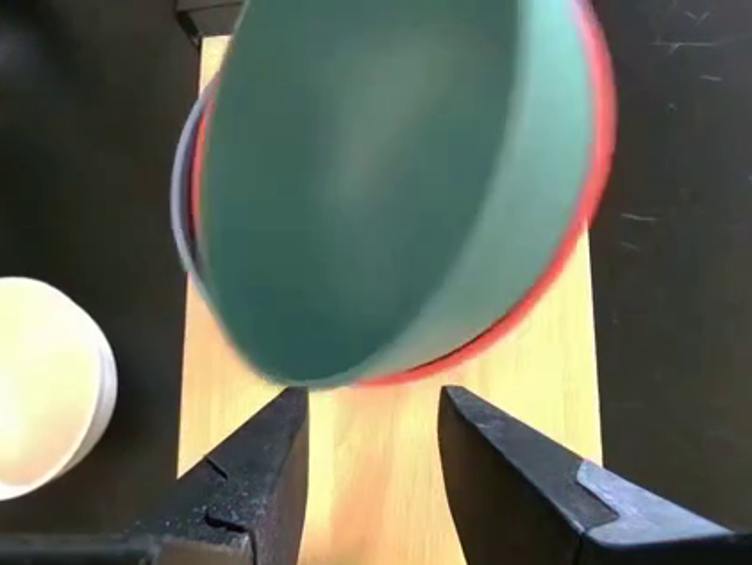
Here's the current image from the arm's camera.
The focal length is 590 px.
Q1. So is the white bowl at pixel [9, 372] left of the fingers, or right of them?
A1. left

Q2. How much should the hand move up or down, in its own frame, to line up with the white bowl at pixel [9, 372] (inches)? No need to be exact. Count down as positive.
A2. 5

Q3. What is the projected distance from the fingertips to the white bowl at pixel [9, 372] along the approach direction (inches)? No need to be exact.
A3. 12

